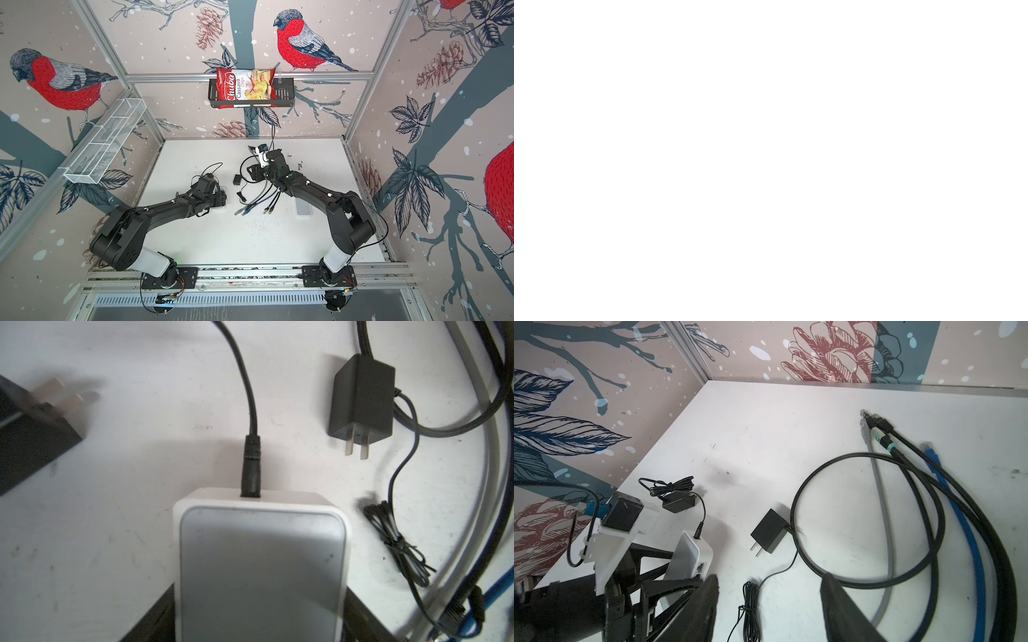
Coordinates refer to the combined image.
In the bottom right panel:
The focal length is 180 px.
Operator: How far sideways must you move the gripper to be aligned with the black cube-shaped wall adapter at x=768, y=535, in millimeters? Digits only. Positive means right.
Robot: 1
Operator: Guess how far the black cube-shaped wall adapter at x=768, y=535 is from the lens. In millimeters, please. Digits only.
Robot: 257
